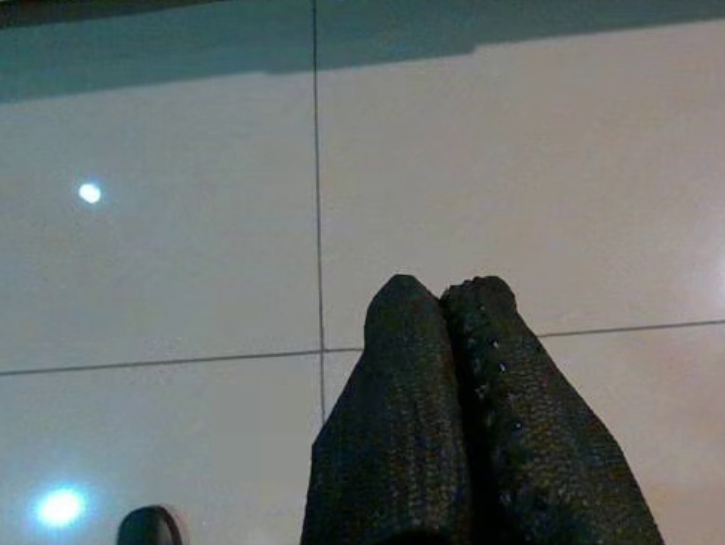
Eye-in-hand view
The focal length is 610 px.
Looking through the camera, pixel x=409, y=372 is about 7 centimeters away.
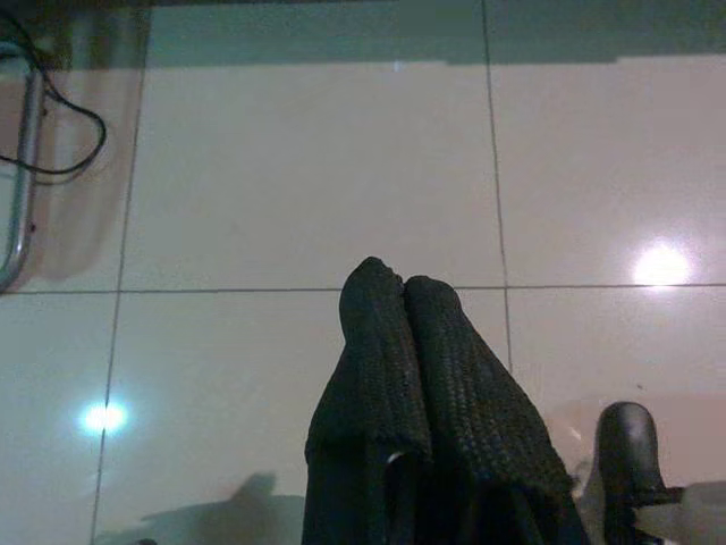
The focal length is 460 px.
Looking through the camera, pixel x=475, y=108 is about 70 centimeters away.
